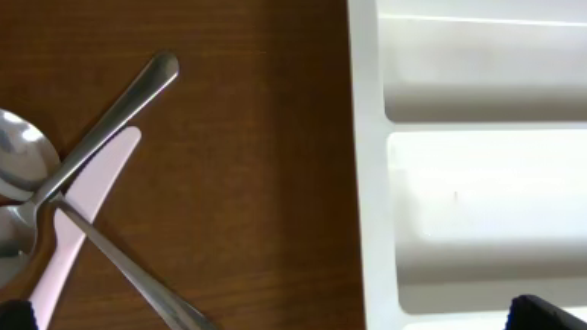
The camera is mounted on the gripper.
(1) At what distance from the camera does the spot at pixel [314, 286] appear in m?
Solution: About 0.299 m.
(2) the spot at pixel [564, 324] vs the spot at pixel [312, 131], which is further away
Solution: The spot at pixel [312, 131].
(3) Please tell me the depth of the spot at pixel [213, 55] as seen from the camera. (in m)
Solution: About 0.318 m.
(4) Depth to the spot at pixel [186, 160], please. (in m)
Solution: About 0.303 m.
